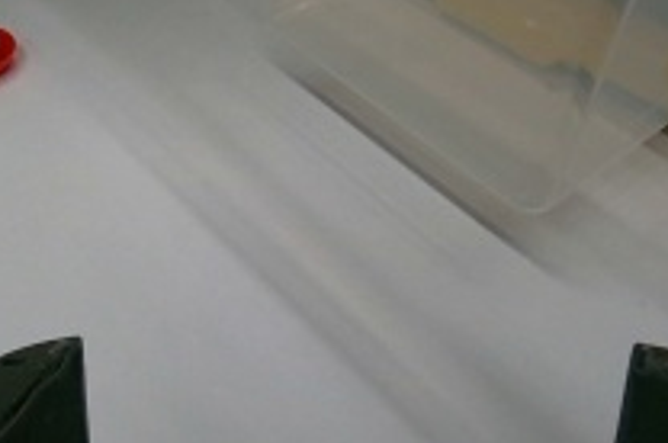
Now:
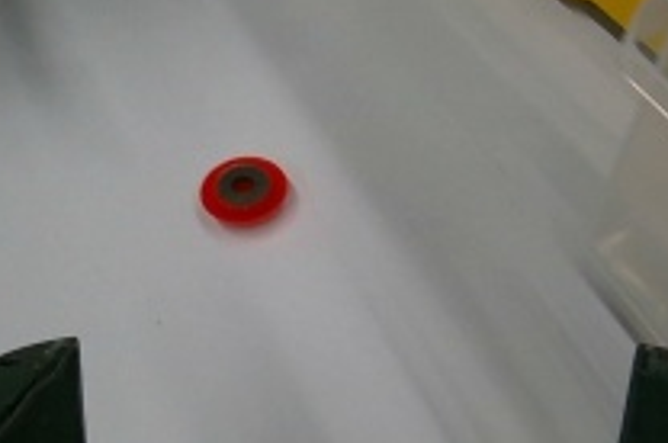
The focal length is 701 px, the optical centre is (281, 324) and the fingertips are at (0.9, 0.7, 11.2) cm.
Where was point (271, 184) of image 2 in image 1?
[0, 45]
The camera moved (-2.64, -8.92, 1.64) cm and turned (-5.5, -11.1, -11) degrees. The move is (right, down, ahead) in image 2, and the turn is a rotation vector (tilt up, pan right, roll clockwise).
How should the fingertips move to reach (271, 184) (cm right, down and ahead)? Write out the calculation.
Same point in image 1: (0, 45)
Lens distortion: small
Corrected for the turn = (0, 45) rotated by (5.5, 11.1, 11) degrees = (201, -56)
Disparity in y = -56 - 184 = -240 px
Pixels from centre = -56 - 324 = -380 px
Depth = (focal length * move down - pixels from centre * move ahead) / disparity = (701 * (-8.92) - (-380) * 1.64) / (-240) = (-6252.92 - (-623.2)) / (-240) = -5629.72 / (-240) = 23.5 cm
Right of the camera = (x - centre x) * depth / focal length = (271 - 281) * 23.5 / 701 = -0.3 cm
Down from the camera = (y - centre y) * depth / focal length = (184 - 324) * 23.5 / 701 = -4.7 cm
From the fingertips = (right, down, depth) - fingertips = (-0.3, -4.7, 23.5) - (0.9, 0.7, 11.2) = (-1.2, -5.4, 12.3) cm
If I closed now, would that point be between the fingertips? no
